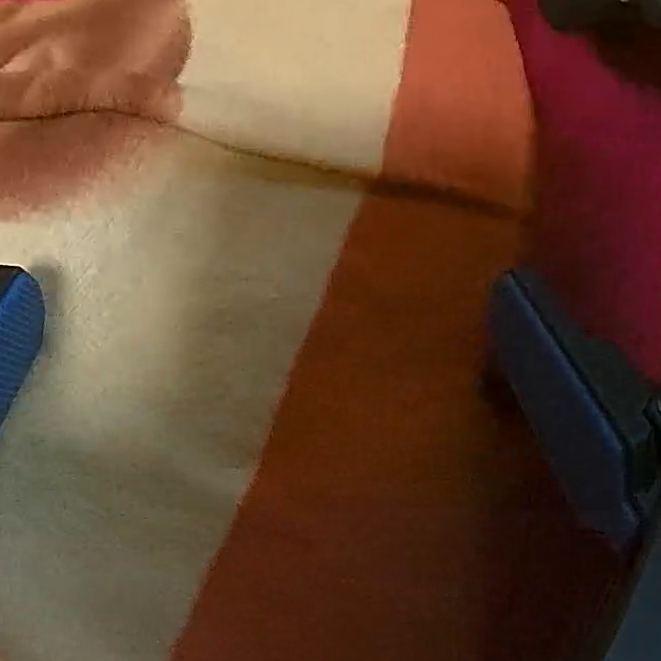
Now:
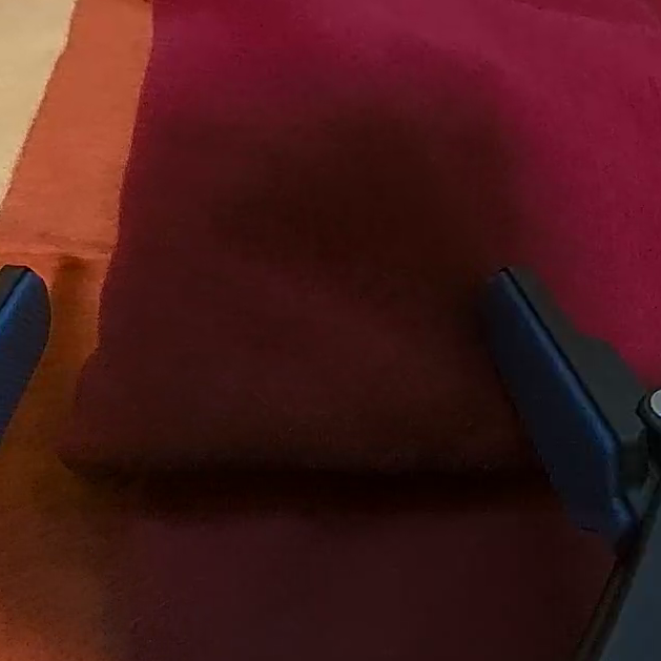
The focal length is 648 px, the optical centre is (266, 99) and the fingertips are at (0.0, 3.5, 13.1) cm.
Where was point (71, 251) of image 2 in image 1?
[462, 200]
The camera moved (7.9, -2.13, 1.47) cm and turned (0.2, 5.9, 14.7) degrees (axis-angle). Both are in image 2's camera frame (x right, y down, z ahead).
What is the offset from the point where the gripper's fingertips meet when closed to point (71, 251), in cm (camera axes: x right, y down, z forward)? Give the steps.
Match in image 1: (462, 200)
Lens distortion: small
Without the rotation = (462, 200) rotated by (-0.2, -5.9, -14.7) degrees = (411, 156)
Disparity in x = 411 − 71 = 340 px
Pixels from centre = 411 − 266 = 145 px
Depth = (focal length × move right − pixels from centre × move ahead) ÷ disparity = (648 × 7.9 − 145 × 1.47) ÷ 340 = (5119.2 − 213.15) ÷ 340 = 4906.05 ÷ 340 = 14.4 cm
Right of the camera ≈ -4.6 cm
Down from the camera ≈ 3.6 cm
From the fingertips = (right, down, depth) − fingertips = (-4.6, 3.6, 14.4) − (0.0, 3.5, 13.1) = (-4.6, 0.1, 1.3) cm
Is that point where the fingertips would close? maybe
